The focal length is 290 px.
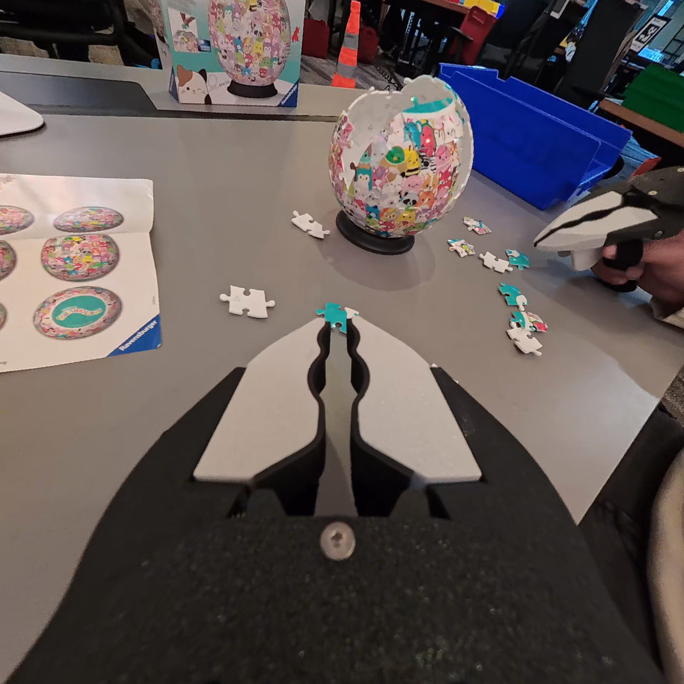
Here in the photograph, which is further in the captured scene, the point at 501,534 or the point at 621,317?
the point at 621,317

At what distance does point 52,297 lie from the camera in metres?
0.189

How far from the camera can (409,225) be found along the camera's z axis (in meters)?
0.258

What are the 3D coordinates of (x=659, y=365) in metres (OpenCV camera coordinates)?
(0.319, 0.024, 0.289)

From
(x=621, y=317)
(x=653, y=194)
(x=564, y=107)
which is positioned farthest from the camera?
(x=564, y=107)

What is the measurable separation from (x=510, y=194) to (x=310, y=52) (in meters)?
4.419

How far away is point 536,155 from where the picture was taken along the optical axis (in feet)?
1.411

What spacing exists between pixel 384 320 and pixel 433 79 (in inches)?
7.81

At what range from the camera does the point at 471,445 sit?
0.070m

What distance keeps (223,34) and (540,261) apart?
0.507 m

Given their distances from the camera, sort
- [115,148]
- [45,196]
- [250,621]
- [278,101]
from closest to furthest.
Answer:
[250,621] → [45,196] → [115,148] → [278,101]

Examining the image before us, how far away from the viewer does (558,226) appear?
1.006 feet

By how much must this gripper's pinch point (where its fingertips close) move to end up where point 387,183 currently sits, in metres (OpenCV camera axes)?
(0.037, -0.115, 0.083)

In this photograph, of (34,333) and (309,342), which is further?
(34,333)

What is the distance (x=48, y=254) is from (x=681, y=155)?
196.0 centimetres

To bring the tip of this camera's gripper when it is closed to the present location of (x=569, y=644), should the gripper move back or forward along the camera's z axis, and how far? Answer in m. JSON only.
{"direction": "back", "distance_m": 0.104}

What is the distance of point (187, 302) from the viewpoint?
21.1 cm

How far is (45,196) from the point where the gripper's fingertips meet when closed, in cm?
29.1

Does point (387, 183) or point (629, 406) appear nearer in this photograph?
point (387, 183)

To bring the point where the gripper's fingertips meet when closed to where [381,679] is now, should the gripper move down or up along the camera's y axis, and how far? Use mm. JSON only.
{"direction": "down", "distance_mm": 52}

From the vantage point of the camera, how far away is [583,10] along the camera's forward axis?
7.964 feet

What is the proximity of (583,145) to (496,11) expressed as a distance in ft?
11.425

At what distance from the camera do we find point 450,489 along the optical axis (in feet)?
0.200

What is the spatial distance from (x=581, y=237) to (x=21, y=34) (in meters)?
1.961

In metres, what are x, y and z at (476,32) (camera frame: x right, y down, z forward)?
(1.016, -2.344, 2.174)

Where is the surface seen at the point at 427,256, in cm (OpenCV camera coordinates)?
(9.4, -9.4, 31.5)

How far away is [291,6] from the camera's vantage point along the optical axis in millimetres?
396
